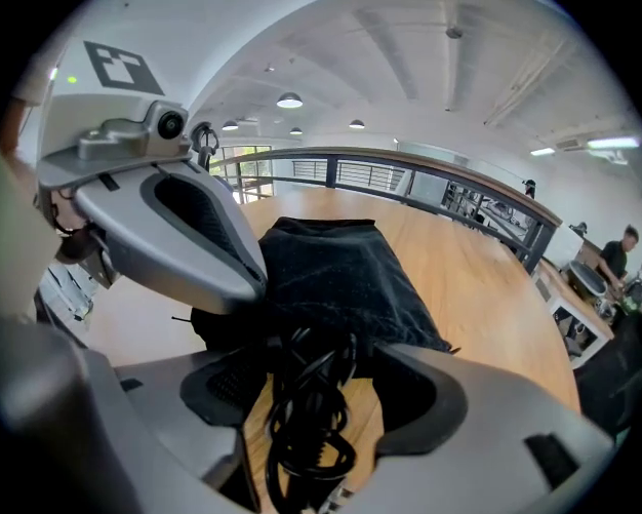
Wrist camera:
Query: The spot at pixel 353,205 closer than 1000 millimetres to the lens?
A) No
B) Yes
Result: B)
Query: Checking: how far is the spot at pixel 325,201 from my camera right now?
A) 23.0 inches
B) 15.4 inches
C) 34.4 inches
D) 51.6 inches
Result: A)
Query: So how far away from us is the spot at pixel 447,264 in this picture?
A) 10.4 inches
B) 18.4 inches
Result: A)
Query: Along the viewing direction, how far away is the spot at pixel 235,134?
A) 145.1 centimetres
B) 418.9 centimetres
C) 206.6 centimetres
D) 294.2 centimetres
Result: B)
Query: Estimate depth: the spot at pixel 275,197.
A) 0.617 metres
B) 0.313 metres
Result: A)
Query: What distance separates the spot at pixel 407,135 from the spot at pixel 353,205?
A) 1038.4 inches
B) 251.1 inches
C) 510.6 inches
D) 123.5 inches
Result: B)
